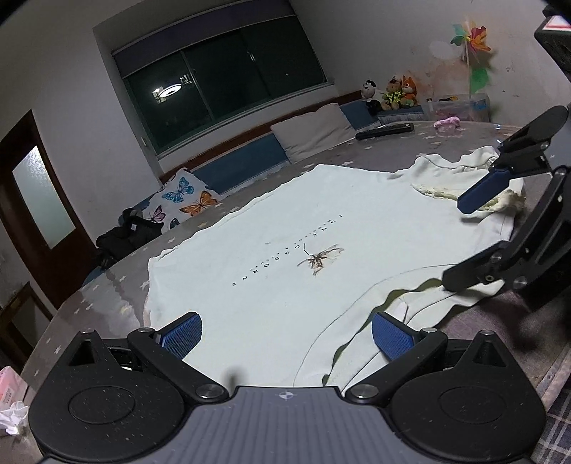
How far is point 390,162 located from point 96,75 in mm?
2343

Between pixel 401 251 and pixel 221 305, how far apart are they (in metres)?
0.175

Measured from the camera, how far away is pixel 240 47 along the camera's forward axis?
2.227m

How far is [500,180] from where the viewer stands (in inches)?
5.99

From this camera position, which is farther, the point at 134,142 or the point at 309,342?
the point at 134,142

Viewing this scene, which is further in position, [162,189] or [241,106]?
[241,106]

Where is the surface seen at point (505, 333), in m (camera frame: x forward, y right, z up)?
(0.108, 0.124, -0.047)

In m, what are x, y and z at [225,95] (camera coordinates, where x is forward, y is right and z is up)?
(2.398, -0.669, 1.645)

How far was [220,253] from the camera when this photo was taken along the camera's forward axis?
0.368 metres

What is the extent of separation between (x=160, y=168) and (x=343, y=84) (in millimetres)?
2088

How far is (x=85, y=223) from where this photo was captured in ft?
5.786

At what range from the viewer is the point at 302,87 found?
8.496 feet

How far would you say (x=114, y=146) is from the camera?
1.657m

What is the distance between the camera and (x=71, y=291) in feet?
6.583

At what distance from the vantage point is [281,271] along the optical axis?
26.4 cm

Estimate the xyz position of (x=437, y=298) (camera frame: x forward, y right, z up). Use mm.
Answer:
(149, 95, -30)

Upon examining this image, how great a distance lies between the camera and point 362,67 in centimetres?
197.5

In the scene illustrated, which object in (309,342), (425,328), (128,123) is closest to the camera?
(425,328)

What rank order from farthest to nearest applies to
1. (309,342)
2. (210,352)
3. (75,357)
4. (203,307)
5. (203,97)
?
(203,97) > (203,307) > (210,352) > (309,342) > (75,357)

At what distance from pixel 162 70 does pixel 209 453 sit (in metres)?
3.101

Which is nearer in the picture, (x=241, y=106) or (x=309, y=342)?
(x=309, y=342)

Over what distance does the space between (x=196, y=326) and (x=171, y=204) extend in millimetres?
1693

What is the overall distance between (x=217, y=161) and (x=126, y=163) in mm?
769
